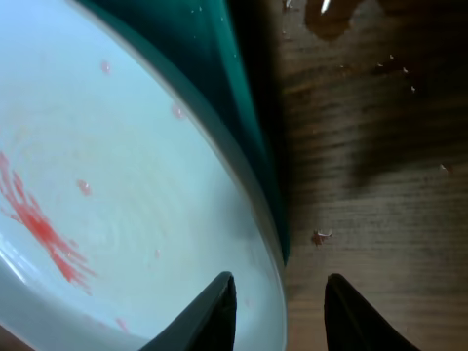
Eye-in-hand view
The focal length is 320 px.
(1) find the forward offset of the plate at (120, 209) from the fingertips along the approach axis
Answer in centimeters.
Solution: 3.4
(2) Relative to the gripper, how far over to the left or right is the plate at (120, 209)? Answer in centimeters.
Solution: left: 6.2
(3) In the end effector frame, what up/down move lines me up with the plate at (120, 209)? Answer in centimeters.
Solution: up: 0.7
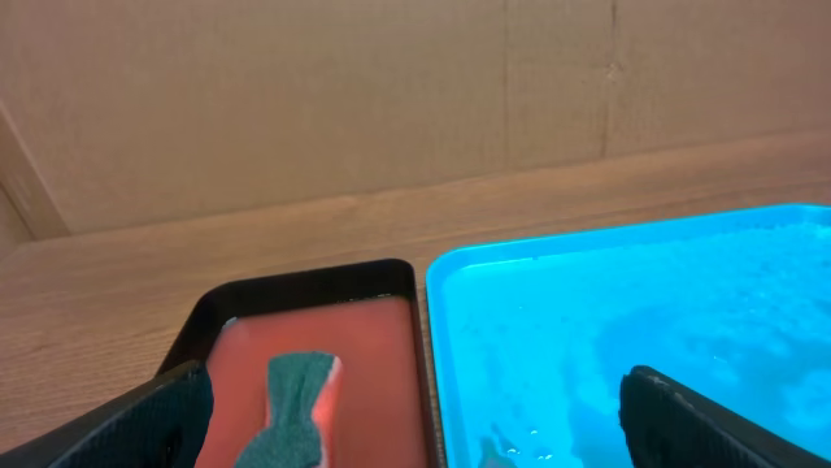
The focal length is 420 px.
(4) find the forward offset of the sponge at (292, 443) from the fingertips along the approach axis
Answer in centimeters.
Solution: 9.4
(5) Relative to the gripper, how far over to the left or right is the sponge at (292, 443)? Answer in centimeters.
Solution: left: 7.2
(6) In the end effector frame, what up/down move lines me up with the sponge at (292, 443)? Answer in centimeters.
Solution: down: 14.4
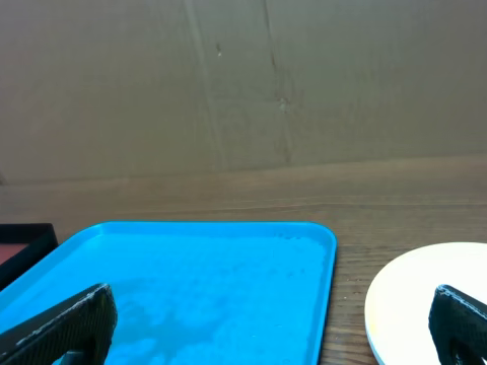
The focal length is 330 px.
(7) find the forward offset of the tray at (220, 284) from the fingertips along the approach axis
Answer in centimeters.
Solution: 22.1
(8) Relative to the gripper, how far over to the left or right is the tray at (220, 284)? Answer in centimeters.
Solution: left: 5.9
